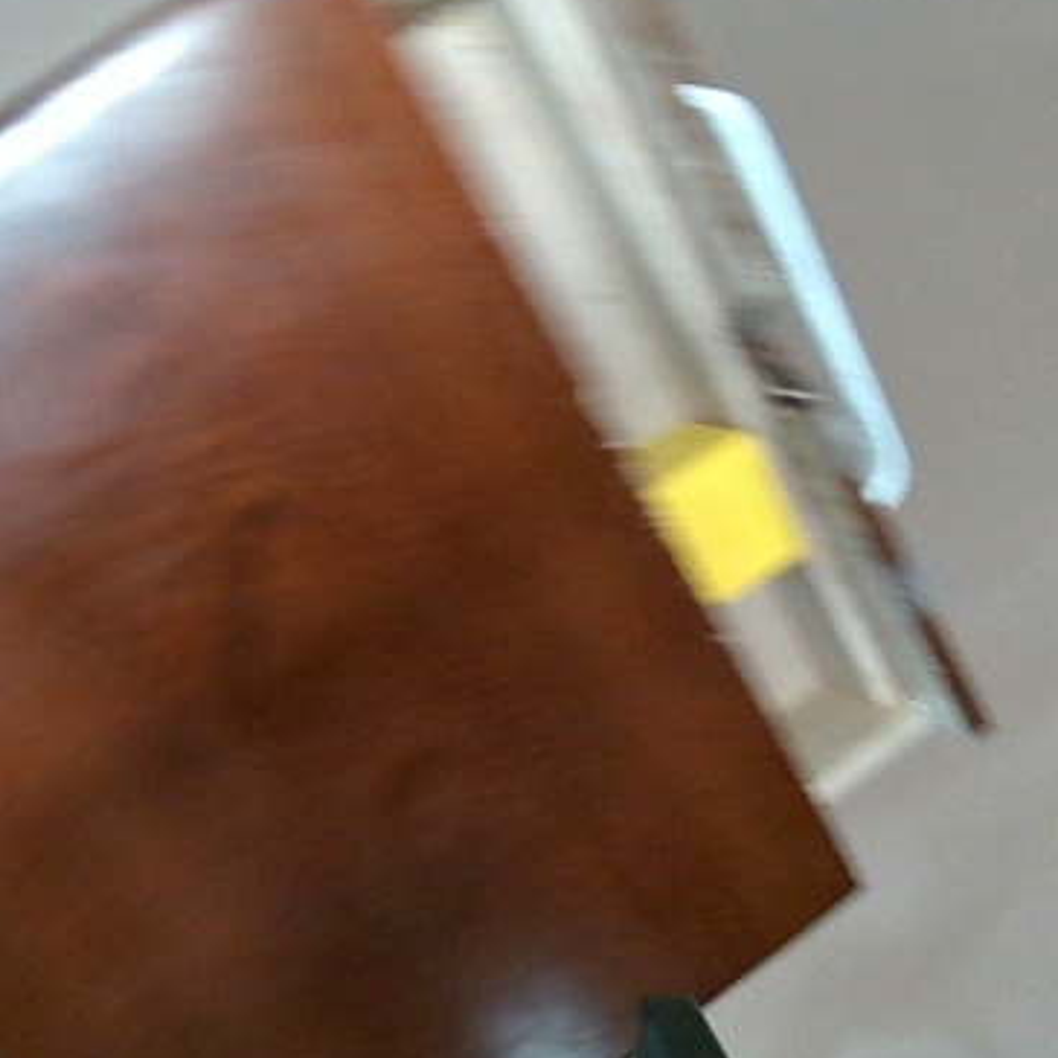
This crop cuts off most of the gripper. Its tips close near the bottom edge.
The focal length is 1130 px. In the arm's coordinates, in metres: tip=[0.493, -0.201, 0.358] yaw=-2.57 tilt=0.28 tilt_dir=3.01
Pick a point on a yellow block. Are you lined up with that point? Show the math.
Yellow block: pixel (713, 495)
Spot straight below the gripper: (217, 673)
Gap right in the picture ≈ 0.174 m
Gap up in the picture ≈ 0.033 m
Picture right, in the arm's axes = (cos(yaw), sin(yaw)) = (cos(-2.57), sin(-2.57)) = (-0.841, -0.541)
Picture up, in the arm's axes = (-sin(yaw), cos(yaw)) = (0.541, -0.841)
Move = gap right × picture right + gap up × picture up = 0.174 × (-0.841, -0.541) + 0.033 × (0.541, -0.841) = (-0.128, -0.122) m
New position = tip + move = (0.493, -0.201) + (-0.128, -0.122) = (0.365, -0.323) m
Length of the move = √((-0.128)² + (-0.122)²) = 0.177 m
Lined up (within 0.02 m)? 0.177 ≥ 0.02, so no
